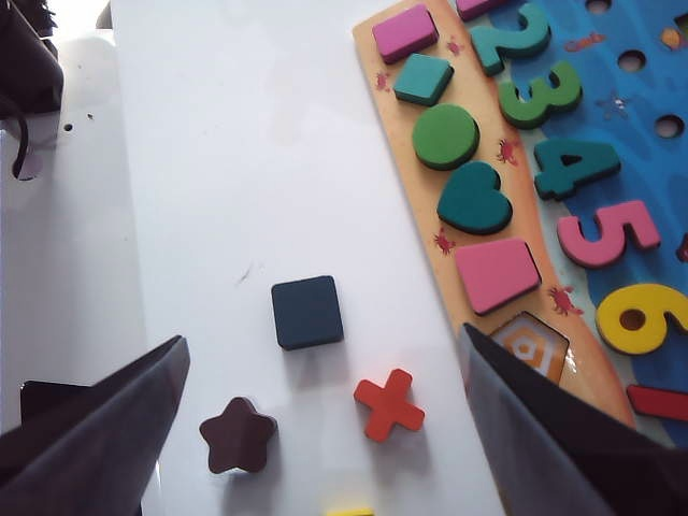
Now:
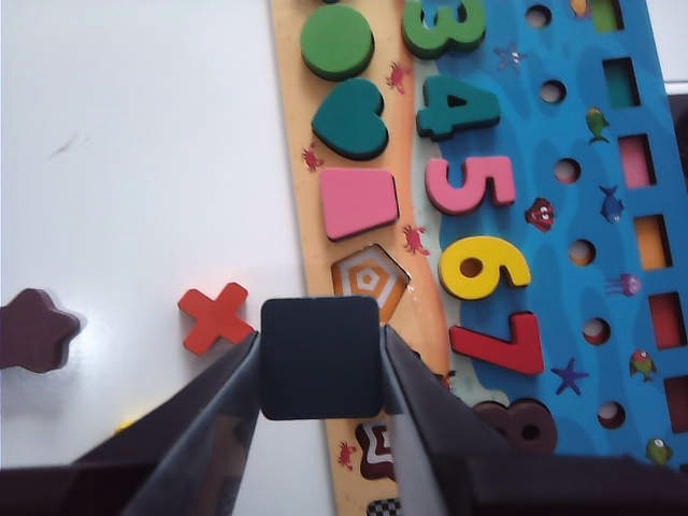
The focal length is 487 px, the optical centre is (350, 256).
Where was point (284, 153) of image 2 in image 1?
[417, 243]
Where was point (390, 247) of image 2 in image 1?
[540, 312]
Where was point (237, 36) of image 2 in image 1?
[358, 155]
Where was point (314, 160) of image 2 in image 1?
[446, 243]
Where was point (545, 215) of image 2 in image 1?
out of view
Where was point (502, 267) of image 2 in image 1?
[667, 313]
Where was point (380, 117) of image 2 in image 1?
[499, 191]
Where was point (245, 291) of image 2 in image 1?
[409, 376]
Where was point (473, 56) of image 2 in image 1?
[576, 114]
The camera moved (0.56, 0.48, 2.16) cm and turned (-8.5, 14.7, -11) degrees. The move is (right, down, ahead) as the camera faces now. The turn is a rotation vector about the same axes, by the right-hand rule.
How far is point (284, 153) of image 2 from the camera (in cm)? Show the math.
In image 1: (417, 243)
Lens distortion: small
Corrected for the turn = (417, 243) rotated by (8.5, -14.7, 11) degrees = (300, 171)
Parallax in y = 171 − 153 = 18 px
Pixels from centre = 171 − 256 = -85 px
Depth = (focal length × move down − pixels from centre × move ahead) ÷ parallax = (487 × 0.48 − (-85) × 2.16) ÷ 18 = (233.76 − (-183.6)) ÷ 18 = 417.36 ÷ 18 = 23.2 cm
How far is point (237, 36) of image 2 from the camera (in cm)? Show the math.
In image 1: (358, 155)
Lens distortion: small
Corrected for the turn = (358, 155) rotated by (8.5, -14.7, 11) degrees = (257, 64)
Parallax in y = 64 − 36 = 28 px
Pixels from centre = 64 − 256 = -192 px
Depth = (focal length × move down − pixels from centre × move ahead) ÷ parallax = (487 × 0.48 − (-192) × 2.16) ÷ 28 = (233.76 − (-414.72)) ÷ 28 = 648.48 ÷ 28 = 23.2 cm
